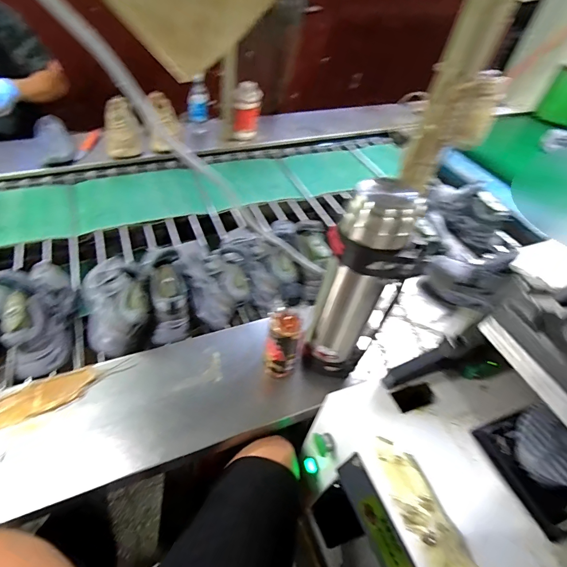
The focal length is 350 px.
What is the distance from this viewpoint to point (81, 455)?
0.564 m

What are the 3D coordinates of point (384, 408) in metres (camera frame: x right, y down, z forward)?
(0.157, 0.197, 0.559)

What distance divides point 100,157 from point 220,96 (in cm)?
47.9

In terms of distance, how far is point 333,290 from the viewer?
616 mm

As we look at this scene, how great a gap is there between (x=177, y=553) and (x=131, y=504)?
0.684 meters

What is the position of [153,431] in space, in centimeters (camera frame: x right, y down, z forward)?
(-24.0, 27.2, 61.6)

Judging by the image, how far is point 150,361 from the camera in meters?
0.698

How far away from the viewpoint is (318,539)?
2.465 ft

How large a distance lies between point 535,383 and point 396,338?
0.406 metres

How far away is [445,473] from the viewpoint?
0.514 metres

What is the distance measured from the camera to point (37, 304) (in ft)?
2.203

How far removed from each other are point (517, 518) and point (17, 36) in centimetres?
187.6

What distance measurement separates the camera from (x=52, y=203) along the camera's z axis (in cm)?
103.9

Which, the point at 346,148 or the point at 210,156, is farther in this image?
the point at 346,148

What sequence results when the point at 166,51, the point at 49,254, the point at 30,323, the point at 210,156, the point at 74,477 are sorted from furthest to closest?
the point at 210,156 → the point at 49,254 → the point at 30,323 → the point at 74,477 → the point at 166,51

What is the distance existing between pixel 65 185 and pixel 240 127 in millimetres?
652

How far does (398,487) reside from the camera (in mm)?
478

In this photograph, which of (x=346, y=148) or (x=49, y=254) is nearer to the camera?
(x=49, y=254)

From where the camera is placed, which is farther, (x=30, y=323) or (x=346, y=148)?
(x=346, y=148)

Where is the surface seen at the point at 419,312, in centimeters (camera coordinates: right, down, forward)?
(33.5, 7.5, 90.7)

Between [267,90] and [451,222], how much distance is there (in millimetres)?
919

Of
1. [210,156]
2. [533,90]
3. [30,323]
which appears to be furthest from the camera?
[533,90]

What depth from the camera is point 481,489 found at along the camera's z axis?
0.501 m
